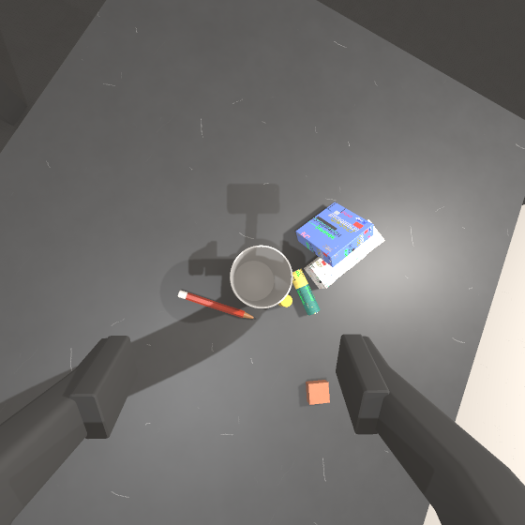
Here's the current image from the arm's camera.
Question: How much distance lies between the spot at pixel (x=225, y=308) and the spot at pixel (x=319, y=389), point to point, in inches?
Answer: approximately 7.2 inches

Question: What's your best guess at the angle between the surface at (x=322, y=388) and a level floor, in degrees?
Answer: approximately 1°

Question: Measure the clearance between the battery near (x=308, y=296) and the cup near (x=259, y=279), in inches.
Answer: approximately 0.8 inches

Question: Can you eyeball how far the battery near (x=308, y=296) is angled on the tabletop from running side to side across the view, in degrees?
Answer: approximately 65°

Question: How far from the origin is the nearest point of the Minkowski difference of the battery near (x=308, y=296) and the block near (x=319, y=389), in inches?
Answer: approximately 3.9 inches

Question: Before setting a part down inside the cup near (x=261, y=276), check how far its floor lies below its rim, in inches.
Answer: approximately 3.1 inches

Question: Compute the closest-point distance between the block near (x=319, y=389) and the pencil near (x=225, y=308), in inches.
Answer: approximately 4.8 inches

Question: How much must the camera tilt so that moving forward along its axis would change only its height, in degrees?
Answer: approximately 11°

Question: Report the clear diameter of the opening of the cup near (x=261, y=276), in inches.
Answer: approximately 3.0 inches

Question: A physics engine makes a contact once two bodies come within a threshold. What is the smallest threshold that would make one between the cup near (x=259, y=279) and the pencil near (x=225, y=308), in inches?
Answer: approximately 0.6 inches

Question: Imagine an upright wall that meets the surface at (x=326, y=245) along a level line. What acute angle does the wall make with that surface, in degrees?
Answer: approximately 51°

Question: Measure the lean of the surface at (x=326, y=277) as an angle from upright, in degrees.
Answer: approximately 89°

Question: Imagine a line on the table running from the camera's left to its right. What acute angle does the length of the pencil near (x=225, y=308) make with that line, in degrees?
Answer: approximately 18°

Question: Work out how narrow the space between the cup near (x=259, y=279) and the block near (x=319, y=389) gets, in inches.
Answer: approximately 5.4 inches

